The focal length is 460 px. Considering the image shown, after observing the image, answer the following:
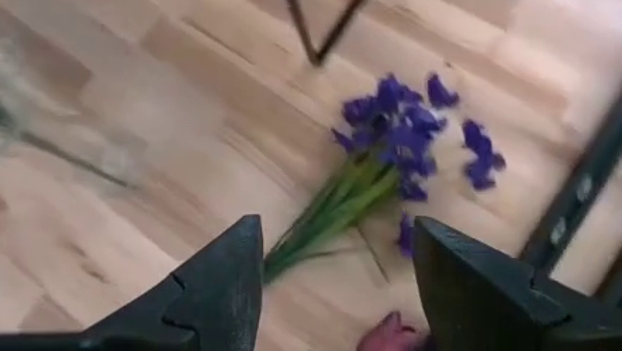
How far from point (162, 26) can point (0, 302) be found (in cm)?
28.9

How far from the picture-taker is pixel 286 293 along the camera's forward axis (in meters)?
0.366

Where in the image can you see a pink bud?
[384,350]

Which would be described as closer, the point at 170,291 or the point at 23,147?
the point at 170,291

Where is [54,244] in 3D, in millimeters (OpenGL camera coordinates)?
(-230, -61, -403)

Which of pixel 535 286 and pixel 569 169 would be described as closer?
pixel 535 286

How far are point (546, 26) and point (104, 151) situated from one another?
0.394m

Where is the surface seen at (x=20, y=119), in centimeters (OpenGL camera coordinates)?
(-28.1, 5.4, -42.9)

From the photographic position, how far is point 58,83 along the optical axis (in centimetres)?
42.9

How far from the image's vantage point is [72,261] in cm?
39.8

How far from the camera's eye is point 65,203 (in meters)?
0.408

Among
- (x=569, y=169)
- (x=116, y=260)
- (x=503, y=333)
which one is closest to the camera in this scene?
(x=503, y=333)

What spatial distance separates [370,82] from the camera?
381 mm

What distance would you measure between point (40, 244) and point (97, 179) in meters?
0.078

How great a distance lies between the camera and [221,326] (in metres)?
0.070

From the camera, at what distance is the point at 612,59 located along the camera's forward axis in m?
0.354

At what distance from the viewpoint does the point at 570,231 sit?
324 millimetres
